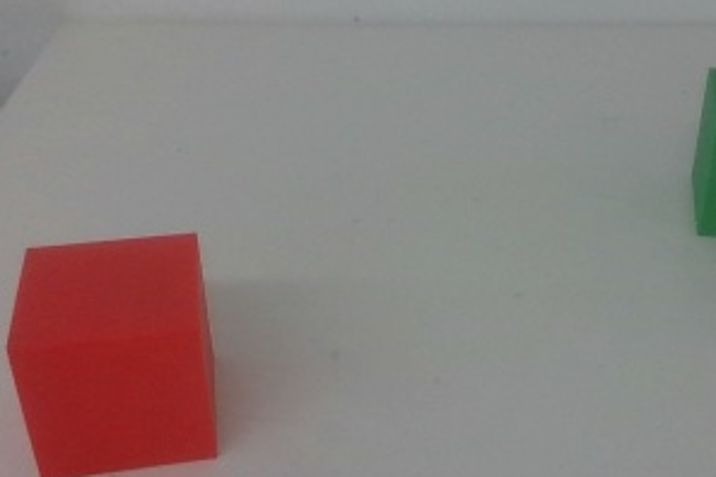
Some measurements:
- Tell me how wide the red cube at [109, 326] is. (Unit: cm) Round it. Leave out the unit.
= 5
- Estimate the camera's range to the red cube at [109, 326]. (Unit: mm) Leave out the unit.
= 307
